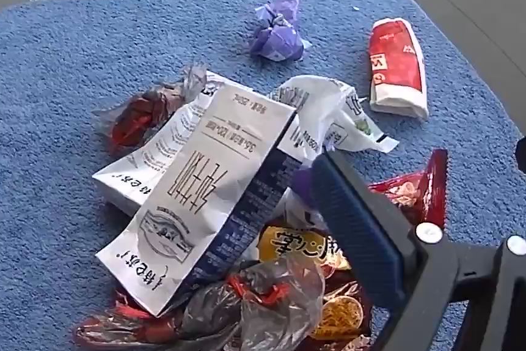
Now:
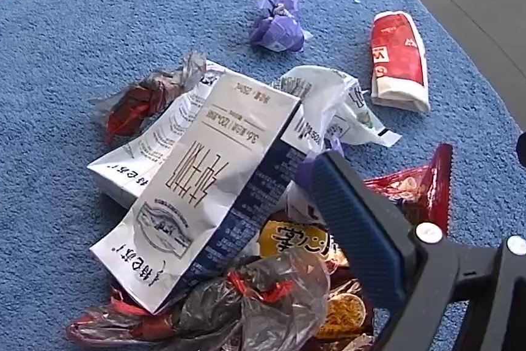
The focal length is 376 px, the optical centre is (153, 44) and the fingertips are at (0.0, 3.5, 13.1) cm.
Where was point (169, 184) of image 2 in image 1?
[171, 192]
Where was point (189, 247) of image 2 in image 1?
[190, 252]
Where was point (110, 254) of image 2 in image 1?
[115, 260]
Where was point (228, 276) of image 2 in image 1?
[228, 279]
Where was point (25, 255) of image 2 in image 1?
[33, 262]
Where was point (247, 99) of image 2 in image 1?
[244, 110]
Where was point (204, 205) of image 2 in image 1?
[205, 212]
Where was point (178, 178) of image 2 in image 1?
[179, 186]
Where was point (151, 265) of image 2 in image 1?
[154, 270]
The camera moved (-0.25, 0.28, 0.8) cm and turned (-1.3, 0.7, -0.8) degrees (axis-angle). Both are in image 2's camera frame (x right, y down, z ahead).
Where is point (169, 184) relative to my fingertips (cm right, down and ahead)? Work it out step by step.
Same point in image 1: (171, 192)
Lens distortion: small
Without the rotation = (171, 192) rotated by (1.3, -0.7, 0.8) degrees = (164, 182)
Parallax in x = 164 - 169 = -5 px, too small to triangulate
Estimated depth ~ 18.8 cm
Right of the camera ~ 0.9 cm
Down from the camera ~ 7.4 cm
From the fingertips = (right, down, depth) - fingertips = (0.9, 7.4, 18.8) - (0.0, 3.5, 13.1) = (0.9, 3.9, 5.7) cm
Between the fingers? no
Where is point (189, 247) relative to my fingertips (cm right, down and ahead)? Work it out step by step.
Same point in image 1: (190, 252)
Lens distortion: too large to triangulate
Estimated depth ~ 16.4 cm
Right of the camera ~ 1.8 cm
Down from the camera ~ 9.9 cm
From the fingertips = (right, down, depth) - fingertips = (1.8, 9.9, 16.4) - (0.0, 3.5, 13.1) = (1.8, 6.4, 3.3) cm
Between the fingers? no
